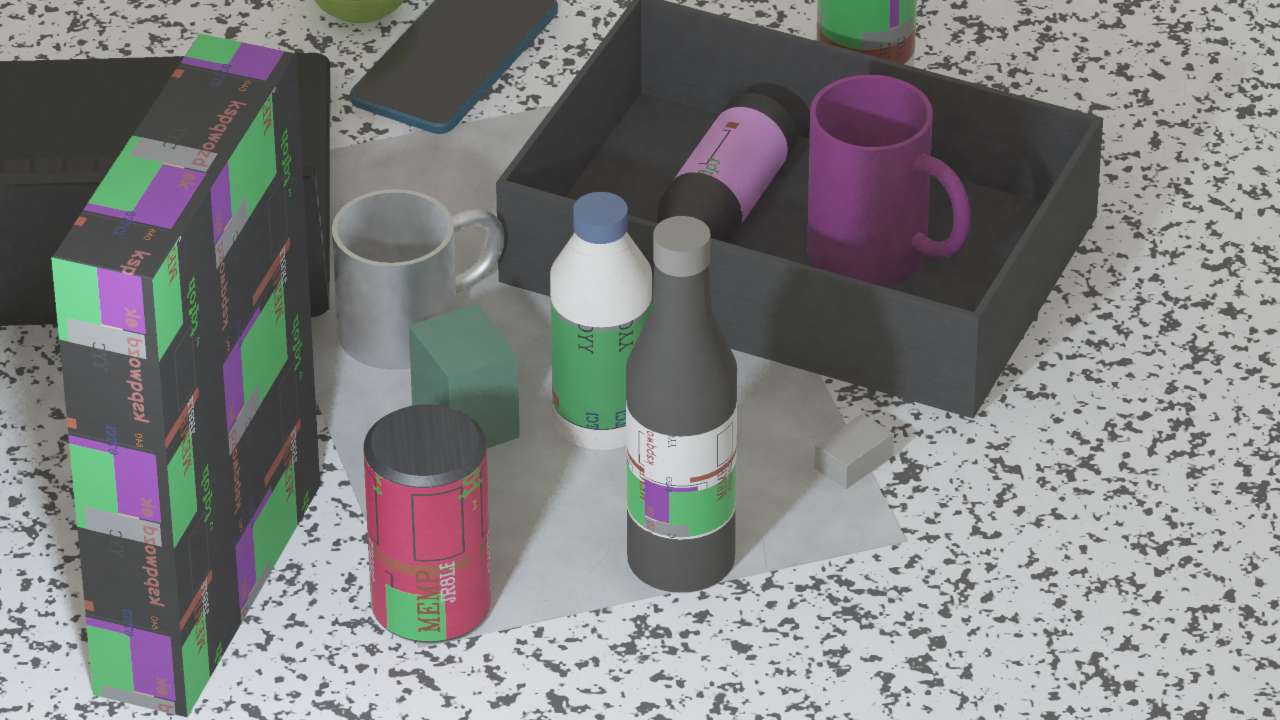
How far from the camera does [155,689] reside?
293.2cm

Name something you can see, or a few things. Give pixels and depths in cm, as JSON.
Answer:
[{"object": "mug", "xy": [876, 181], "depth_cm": 315.2}, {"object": "box", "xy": [189, 371], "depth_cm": 282.2}]

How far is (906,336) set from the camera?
10.178ft

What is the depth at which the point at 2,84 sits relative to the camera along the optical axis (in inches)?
131.47

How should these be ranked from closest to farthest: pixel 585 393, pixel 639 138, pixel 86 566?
pixel 86 566, pixel 585 393, pixel 639 138

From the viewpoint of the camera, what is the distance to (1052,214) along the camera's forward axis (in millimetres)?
3160

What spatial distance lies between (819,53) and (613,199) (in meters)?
0.28

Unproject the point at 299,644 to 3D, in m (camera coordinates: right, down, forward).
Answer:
(-0.186, 0.155, 2.982)

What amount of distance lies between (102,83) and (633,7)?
1.086 feet

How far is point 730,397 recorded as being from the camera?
2938 mm

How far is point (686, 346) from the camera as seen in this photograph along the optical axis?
9.543ft

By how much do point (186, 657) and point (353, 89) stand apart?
539mm

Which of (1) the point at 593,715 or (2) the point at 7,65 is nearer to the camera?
(1) the point at 593,715

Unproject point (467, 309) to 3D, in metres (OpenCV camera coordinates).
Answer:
(-0.098, -0.029, 3.099)

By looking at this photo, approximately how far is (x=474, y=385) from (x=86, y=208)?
35.5 cm

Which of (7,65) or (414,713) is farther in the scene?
(7,65)

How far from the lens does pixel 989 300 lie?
3.08 meters

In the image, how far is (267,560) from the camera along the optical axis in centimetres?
301.4
